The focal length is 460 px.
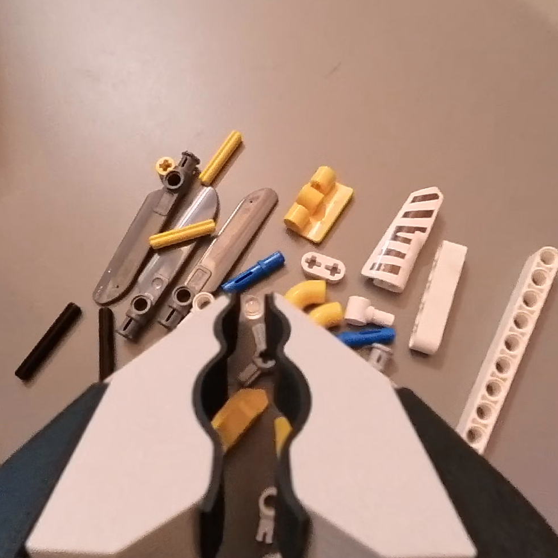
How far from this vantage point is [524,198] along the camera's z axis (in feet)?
0.565

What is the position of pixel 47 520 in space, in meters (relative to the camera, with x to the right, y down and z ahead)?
(-0.034, 0.036, 0.062)

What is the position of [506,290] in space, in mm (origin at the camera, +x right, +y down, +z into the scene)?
(77, 6, 161)

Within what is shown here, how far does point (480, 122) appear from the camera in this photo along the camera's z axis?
0.182 m

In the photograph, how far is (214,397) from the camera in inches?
4.00

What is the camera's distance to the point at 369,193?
17.3 centimetres

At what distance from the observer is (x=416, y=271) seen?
0.538 ft

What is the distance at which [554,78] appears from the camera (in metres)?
0.187

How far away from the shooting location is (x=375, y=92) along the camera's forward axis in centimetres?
18.7

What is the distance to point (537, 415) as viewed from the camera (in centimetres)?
14.7

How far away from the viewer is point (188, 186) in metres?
0.171
